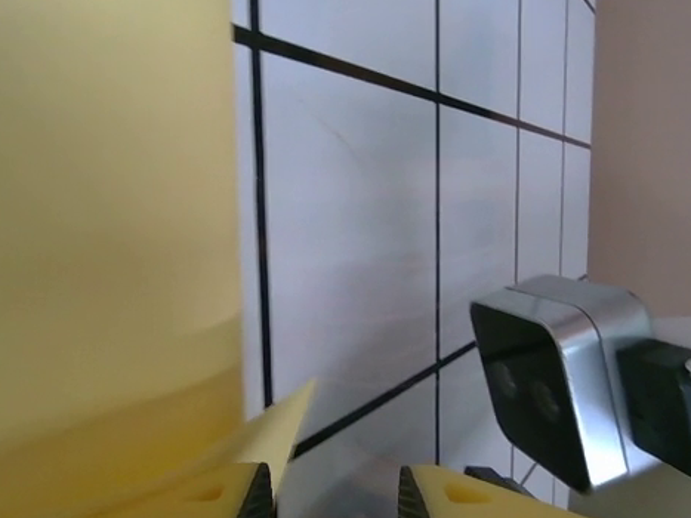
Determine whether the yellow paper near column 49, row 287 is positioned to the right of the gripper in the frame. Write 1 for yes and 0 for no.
0
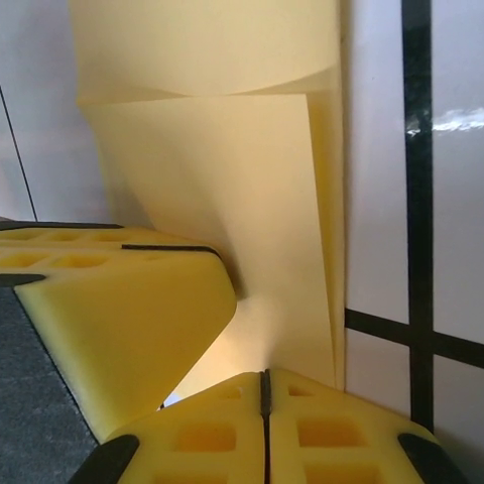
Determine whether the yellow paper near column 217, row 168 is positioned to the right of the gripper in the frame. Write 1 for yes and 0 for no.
0
